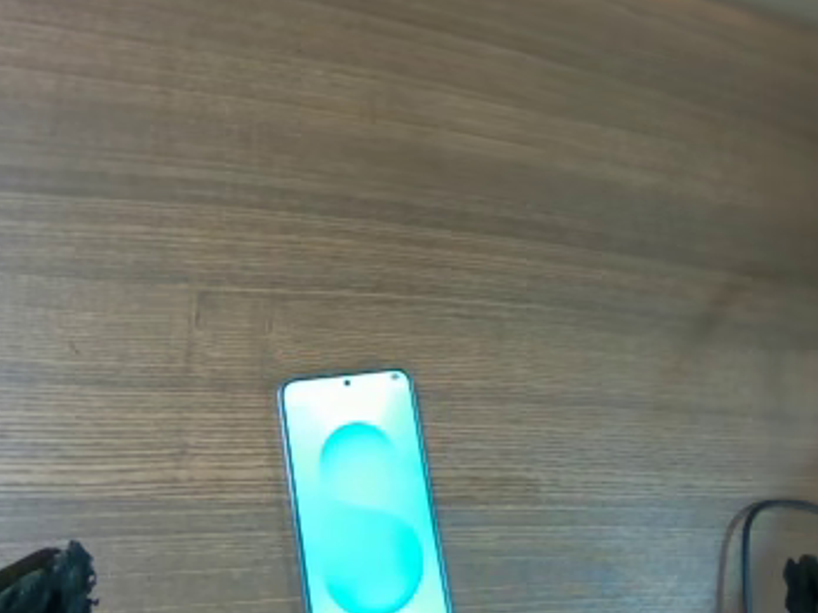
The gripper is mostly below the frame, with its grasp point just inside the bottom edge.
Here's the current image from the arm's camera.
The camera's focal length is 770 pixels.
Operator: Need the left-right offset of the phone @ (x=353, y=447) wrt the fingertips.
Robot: About 49 mm to the left.
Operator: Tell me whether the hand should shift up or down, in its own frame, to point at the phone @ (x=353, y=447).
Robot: Go down.
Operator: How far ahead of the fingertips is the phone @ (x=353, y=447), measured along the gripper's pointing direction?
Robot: 245 mm forward.
